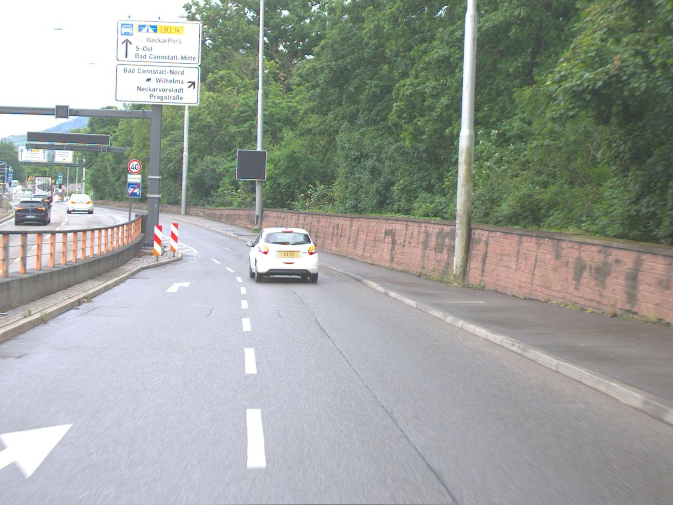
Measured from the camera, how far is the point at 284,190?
7879 cm

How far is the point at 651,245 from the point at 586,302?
8.85 feet

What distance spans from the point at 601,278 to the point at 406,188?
2591cm

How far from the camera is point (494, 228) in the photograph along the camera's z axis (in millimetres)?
34408

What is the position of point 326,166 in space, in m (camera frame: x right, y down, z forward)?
(-0.55, -4.71, 79.52)

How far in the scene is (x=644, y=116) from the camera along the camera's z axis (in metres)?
27.3

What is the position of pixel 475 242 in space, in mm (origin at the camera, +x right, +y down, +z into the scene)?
(3443, -253, 35843)

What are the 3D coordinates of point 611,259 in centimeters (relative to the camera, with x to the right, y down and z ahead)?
(470, 12, 2468)

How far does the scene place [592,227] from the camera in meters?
29.9

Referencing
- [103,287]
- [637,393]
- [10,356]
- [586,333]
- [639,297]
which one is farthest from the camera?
[103,287]

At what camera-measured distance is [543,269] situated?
29.3 m

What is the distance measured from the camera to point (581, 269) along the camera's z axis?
26.4m

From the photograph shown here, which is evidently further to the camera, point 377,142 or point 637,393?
point 377,142

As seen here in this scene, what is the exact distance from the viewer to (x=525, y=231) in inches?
1226

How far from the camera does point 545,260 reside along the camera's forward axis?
2944cm

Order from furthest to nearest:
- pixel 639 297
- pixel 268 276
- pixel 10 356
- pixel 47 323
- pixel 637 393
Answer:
pixel 268 276 > pixel 639 297 > pixel 47 323 > pixel 10 356 > pixel 637 393

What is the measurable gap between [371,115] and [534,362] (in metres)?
50.5

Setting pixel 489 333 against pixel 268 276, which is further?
pixel 268 276

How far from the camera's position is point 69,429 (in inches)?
419

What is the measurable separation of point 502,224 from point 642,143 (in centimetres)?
1234

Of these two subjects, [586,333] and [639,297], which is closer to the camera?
[586,333]

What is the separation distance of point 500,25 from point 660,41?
799 inches

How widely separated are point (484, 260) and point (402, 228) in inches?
449
